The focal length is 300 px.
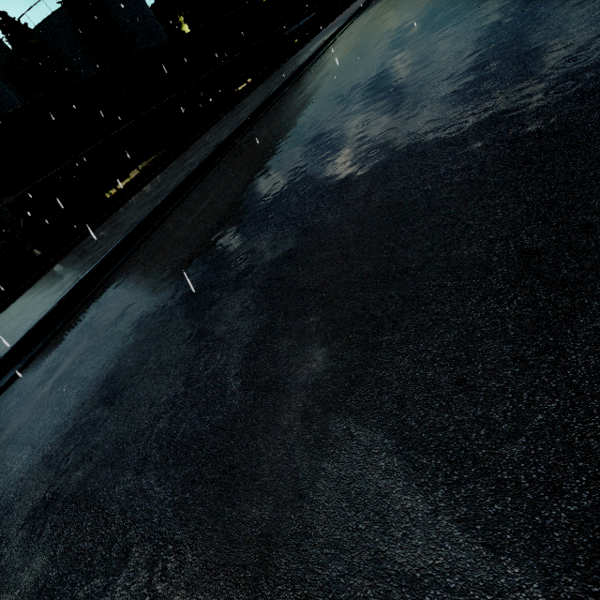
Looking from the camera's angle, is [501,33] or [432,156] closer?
[432,156]

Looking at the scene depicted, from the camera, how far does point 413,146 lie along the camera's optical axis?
10.1 feet

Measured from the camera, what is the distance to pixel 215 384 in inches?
84.6

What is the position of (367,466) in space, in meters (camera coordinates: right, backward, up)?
(0.29, -1.28, -0.71)

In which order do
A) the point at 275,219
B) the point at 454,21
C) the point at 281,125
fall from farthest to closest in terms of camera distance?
the point at 281,125
the point at 454,21
the point at 275,219

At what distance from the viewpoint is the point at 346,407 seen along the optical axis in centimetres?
151

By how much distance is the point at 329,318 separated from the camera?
2.01 m

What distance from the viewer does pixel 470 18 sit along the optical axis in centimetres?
539

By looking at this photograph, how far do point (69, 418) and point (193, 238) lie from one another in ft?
9.73

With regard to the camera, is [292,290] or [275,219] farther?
[275,219]

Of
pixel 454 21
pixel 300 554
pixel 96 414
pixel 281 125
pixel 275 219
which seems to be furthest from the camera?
pixel 281 125

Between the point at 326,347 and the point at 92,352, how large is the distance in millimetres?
3413

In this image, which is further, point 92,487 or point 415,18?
point 415,18

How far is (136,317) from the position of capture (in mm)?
3820

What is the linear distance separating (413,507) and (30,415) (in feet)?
13.9

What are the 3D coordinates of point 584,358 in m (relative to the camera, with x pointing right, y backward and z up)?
(1.09, -1.15, -0.22)

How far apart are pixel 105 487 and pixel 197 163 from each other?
28.9ft

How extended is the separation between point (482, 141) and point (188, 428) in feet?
10.5

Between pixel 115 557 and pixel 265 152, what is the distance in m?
6.73

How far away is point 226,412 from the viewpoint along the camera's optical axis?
191 cm

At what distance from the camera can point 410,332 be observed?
1.62 meters

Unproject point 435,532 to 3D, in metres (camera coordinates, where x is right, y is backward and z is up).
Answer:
(0.47, -1.03, -0.80)

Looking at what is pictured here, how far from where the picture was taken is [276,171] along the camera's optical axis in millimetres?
5102
